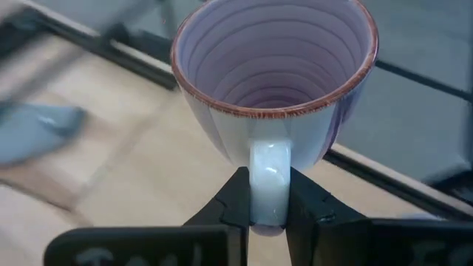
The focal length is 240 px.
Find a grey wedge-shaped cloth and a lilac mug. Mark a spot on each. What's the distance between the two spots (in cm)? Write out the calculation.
Grey wedge-shaped cloth: at (40, 128), depth ≈ 31.4 cm
Lilac mug: at (273, 58), depth ≈ 14.2 cm
Gap across the image ≈ 28.5 cm
Depth gap = 31.4 − 14.2 = 17.2 cm
Distance = √(gap across the image² + depth gap²) = √(28.5² + 17.2²) = 33.3 cm
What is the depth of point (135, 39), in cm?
44.8
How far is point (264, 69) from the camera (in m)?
0.148
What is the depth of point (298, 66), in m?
0.141
